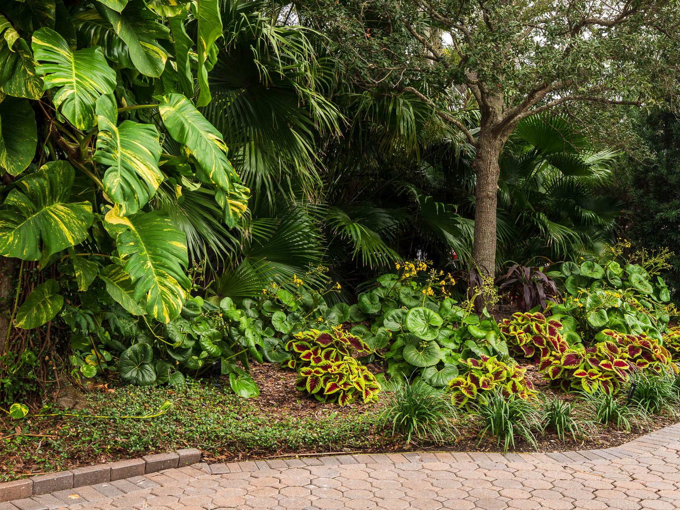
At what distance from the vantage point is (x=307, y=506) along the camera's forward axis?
3480 millimetres

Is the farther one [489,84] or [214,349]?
[489,84]

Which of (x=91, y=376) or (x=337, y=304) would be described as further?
(x=337, y=304)

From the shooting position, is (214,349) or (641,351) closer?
(214,349)

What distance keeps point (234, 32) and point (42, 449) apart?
3816 millimetres

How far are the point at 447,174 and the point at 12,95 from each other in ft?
20.9

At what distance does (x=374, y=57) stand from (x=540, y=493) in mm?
4506

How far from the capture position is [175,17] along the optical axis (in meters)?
3.60

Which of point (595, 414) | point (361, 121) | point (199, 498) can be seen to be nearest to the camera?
point (199, 498)

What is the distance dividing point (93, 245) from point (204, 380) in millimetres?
1545

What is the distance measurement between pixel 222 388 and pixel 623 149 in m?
6.18

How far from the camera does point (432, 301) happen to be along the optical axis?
677 cm

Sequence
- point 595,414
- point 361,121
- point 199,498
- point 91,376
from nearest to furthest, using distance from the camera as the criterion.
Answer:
point 199,498, point 91,376, point 595,414, point 361,121

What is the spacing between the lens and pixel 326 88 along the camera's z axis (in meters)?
7.27

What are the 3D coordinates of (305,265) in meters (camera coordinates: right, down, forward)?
(-0.36, 0.11, 6.52)

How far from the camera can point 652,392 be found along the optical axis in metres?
5.44

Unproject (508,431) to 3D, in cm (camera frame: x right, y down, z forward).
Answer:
(121, 126, 450)

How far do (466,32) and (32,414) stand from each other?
5.36m

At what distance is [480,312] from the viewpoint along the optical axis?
718cm

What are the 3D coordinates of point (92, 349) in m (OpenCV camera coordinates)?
(-1.91, 0.73, 4.77)

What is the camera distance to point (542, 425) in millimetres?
4761

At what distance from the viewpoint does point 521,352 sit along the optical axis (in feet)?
21.1

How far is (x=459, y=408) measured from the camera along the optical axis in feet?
16.2
